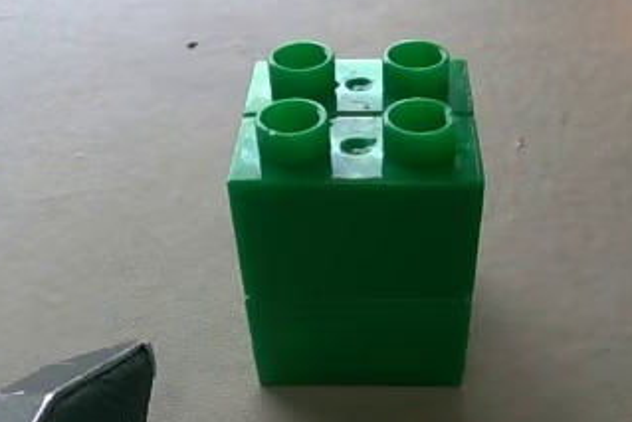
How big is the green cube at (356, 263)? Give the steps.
Actual span ~ 5.0 cm
Edge pixels: (356, 60), (356, 385)
Span in pixels = 385 - 60 = 325 px
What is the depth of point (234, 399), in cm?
12.3
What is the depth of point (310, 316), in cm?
11.3
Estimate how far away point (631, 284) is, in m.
0.14
